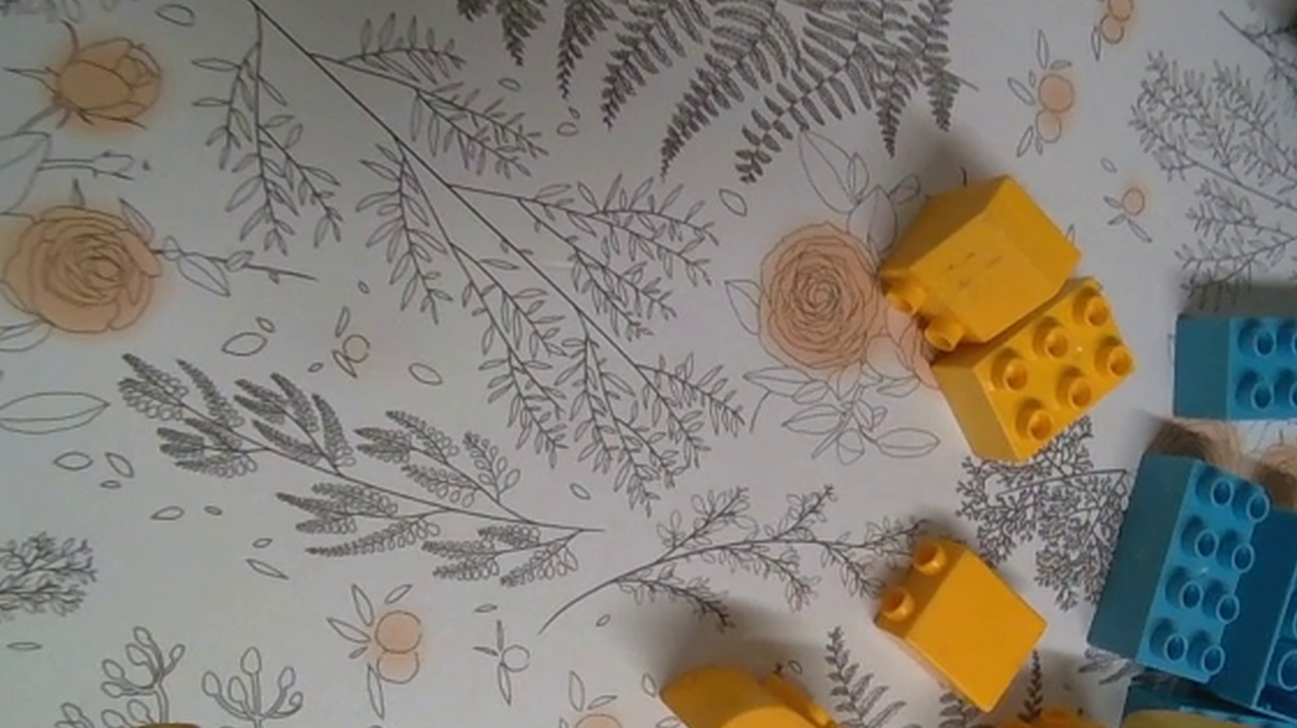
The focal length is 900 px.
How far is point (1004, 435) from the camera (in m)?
0.24
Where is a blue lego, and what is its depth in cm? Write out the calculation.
Location: (1242, 368)
Endpoints: (1275, 320), (1275, 419)
Size in the image = 419 - 320 = 99 px
True size ≈ 3.1 cm
Distance = focal length * true size / size in the image = 900 * 3.1 / 99 = 28.2 cm
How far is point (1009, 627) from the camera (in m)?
0.25
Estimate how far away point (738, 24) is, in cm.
23.1
